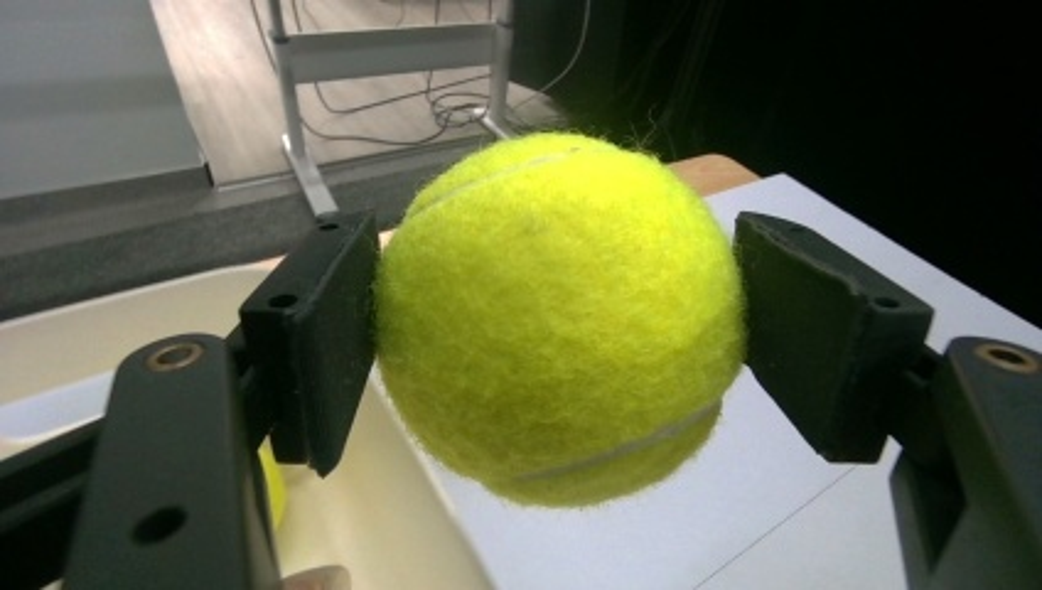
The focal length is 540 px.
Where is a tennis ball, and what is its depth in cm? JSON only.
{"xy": [559, 288], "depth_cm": 8.6}
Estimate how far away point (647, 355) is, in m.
0.09
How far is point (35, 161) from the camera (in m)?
1.41
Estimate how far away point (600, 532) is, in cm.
31.1
